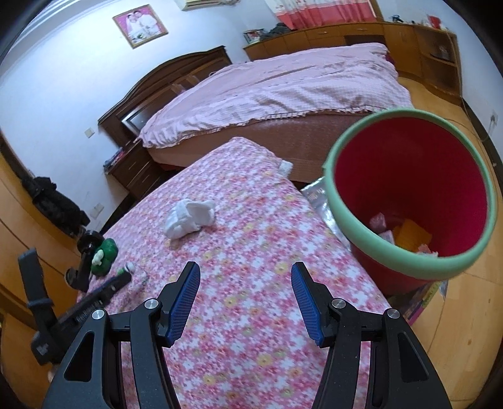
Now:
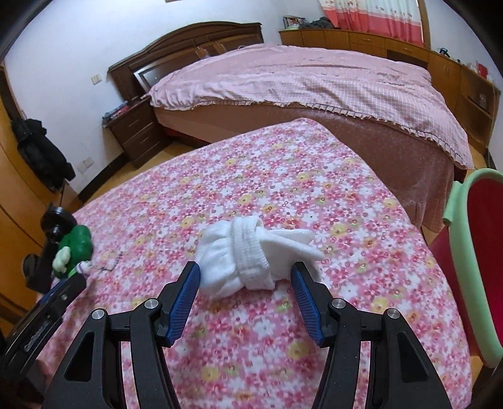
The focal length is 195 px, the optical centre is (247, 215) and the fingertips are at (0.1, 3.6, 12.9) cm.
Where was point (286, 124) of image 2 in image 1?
[223, 145]
